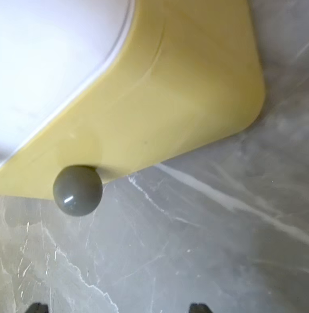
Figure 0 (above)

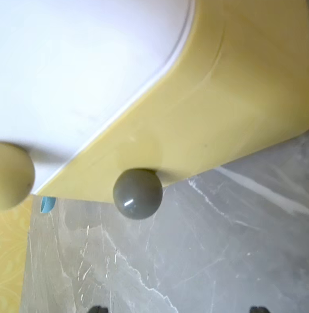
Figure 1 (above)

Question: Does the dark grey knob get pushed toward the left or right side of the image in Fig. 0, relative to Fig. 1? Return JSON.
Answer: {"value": "left"}

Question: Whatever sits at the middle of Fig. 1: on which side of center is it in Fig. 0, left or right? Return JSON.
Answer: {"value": "left"}

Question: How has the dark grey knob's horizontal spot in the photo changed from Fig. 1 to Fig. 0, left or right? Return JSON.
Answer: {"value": "left"}

